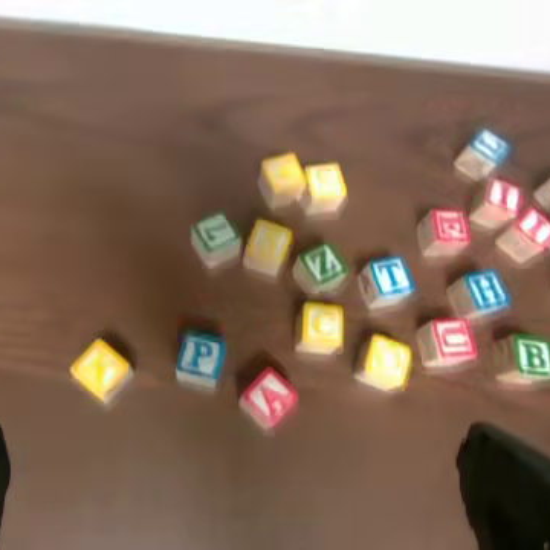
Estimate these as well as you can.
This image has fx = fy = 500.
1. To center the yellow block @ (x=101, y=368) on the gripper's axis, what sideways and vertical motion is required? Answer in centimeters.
left: 8.9 cm and down: 13.7 cm
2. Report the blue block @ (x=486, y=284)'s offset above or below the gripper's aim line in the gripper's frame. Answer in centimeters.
down: 10.6 cm
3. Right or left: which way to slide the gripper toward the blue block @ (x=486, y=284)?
right
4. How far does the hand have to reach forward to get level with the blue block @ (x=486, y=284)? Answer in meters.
~0.277 m
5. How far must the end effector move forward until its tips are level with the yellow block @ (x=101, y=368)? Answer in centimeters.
~21.0 cm
